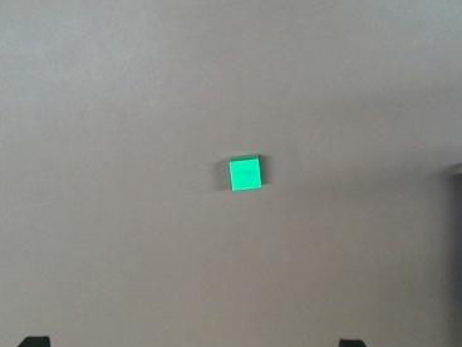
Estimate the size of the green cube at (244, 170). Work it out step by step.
Actual size: about 4.1 cm
Edges: (243, 156), (247, 189)
Apparent size = sqrt((247 - 243)^2 + (189 - 156)^2) = 33 px
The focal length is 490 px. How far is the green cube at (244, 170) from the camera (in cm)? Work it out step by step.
Depth = focal length * actual size / apparent size = 490 * 4.1 / 33 = 60.9 cm
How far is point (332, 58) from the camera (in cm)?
57.5
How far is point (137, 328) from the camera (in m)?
0.65
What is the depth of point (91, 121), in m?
0.59
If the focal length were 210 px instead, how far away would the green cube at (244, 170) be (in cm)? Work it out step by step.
Depth = focal length * actual size / apparent size = 210 * 4.1 / 33 = 26.1 cm
